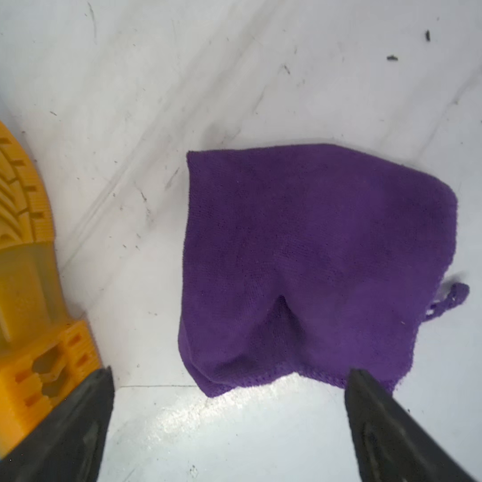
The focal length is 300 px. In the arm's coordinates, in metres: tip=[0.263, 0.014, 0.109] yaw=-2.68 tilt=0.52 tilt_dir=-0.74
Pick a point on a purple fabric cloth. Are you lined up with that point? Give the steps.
Purple fabric cloth: at (320, 245)
Going straight down, the gripper lands at: (267, 323)
Error right in the picture ≈ 0.027 m
Error up in the picture ≈ 0.038 m
Picture right, in the arm's axes = (cos(yaw), sin(yaw)) = (cos(-2.68), sin(-2.68)) = (-0.895, -0.445)
Picture up, in the arm's axes = (-sin(yaw), cos(yaw)) = (0.445, -0.895)
Move = error right · picture right + error up · picture up = 0.027 · (-0.895, -0.445) + 0.038 · (0.445, -0.895) = (-0.007, -0.046) m
New position = tip + move = (0.263, 0.014) + (-0.007, -0.046) = (0.256, -0.032) m
Distance to move = √((-0.007)² + (-0.046)²) = 0.047 m
Lined up (within 0.02 m)? 0.047 ≥ 0.02, so no
